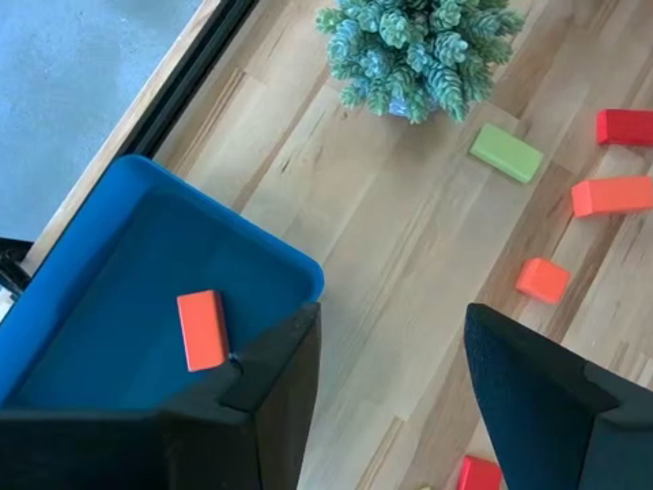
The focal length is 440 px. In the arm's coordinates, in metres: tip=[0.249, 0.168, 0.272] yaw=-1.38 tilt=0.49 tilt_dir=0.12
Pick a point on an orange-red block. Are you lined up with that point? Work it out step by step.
Orange-red block: at (202, 319)
Going straight down, the gripper lands at: (362, 316)
Offset right in the image ≈ -0.132 m
Offset up in the image ≈ -0.001 m
Image right, in the arm's axes = (cos(yaw), sin(yaw)) = (cos(-1.38), sin(-1.38)) = (0.190, -0.982)
Image up, in the arm's axes = (-sin(yaw), cos(yaw)) = (0.982, 0.190)
Move = offset right * image right + offset up * image up = -0.132 * (0.190, -0.982) + (-0.001) * (0.982, 0.190) = (-0.026, 0.129) m
New position = tip + move = (0.249, 0.168) + (-0.026, 0.129) = (0.223, 0.297) m
Distance to move = sqrt((-0.026)^2 + 0.129^2) = 0.132 m
Lined up (within 0.02 m)? 0.132 >= 0.02, so no
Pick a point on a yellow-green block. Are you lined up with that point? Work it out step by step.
Yellow-green block: at (504, 151)
Going straight down, the gripper lands at: (362, 316)
Offset right in the image ≈ 0.130 m
Offset up in the image ≈ 0.149 m
Image right, in the arm's axes = (cos(yaw), sin(yaw)) = (cos(-1.38), sin(-1.38)) = (0.190, -0.982)
Image up, in the arm's axes = (-sin(yaw), cos(yaw)) = (0.982, 0.190)
Move = offset right * image right + offset up * image up = 0.130 * (0.190, -0.982) + 0.149 * (0.982, 0.190) = (0.171, -0.099) m
New position = tip + move = (0.249, 0.168) + (0.171, -0.099) = (0.420, 0.069) m
Distance to move = sqrt(0.171^2 + (-0.099)^2) = 0.198 m
Lined up (within 0.02 m)? 0.198 >= 0.02, so no
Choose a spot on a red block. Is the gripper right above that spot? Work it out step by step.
Red block: at (627, 127)
Going straight down, the gripper lands at: (362, 316)
Offset right in the image ≈ 0.252 m
Offset up in the image ≈ 0.175 m
Image right, in the arm's axes = (cos(yaw), sin(yaw)) = (cos(-1.38), sin(-1.38)) = (0.190, -0.982)
Image up, in the arm's axes = (-sin(yaw), cos(yaw)) = (0.982, 0.190)
Move = offset right * image right + offset up * image up = 0.252 * (0.190, -0.982) + 0.175 * (0.982, 0.190) = (0.220, -0.214) m
New position = tip + move = (0.249, 0.168) + (0.220, -0.214) = (0.469, -0.046) m
Distance to move = sqrt(0.220^2 + (-0.214)^2) = 0.307 m
Lined up (within 0.02 m)? 0.307 >= 0.02, so no
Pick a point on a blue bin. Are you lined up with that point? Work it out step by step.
Blue bin: at (83, 353)
Going straight down, the gripper lands at: (362, 316)
Offset right in the image ≈ -0.241 m
Offset up in the image ≈ -0.030 m
Image right, in the arm's axes = (cos(yaw), sin(yaw)) = (cos(-1.38), sin(-1.38)) = (0.190, -0.982)
Image up, in the arm's axes = (-sin(yaw), cos(yaw)) = (0.982, 0.190)
Move = offset right * image right + offset up * image up = -0.241 * (0.190, -0.982) + (-0.030) * (0.982, 0.190) = (-0.075, 0.231) m
New position = tip + move = (0.249, 0.168) + (-0.075, 0.231) = (0.174, 0.399) m
Distance to move = sqrt((-0.075)^2 + 0.231^2) = 0.243 m
Lined up (within 0.02 m)? 0.243 >= 0.02, so no
